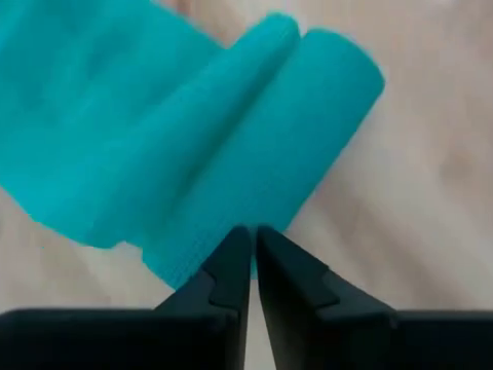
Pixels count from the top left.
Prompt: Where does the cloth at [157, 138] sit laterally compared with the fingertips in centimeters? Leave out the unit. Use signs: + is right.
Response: -3.3

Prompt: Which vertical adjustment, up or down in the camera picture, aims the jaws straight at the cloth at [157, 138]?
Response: up

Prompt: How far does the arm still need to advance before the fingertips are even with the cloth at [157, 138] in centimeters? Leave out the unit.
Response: 1.7

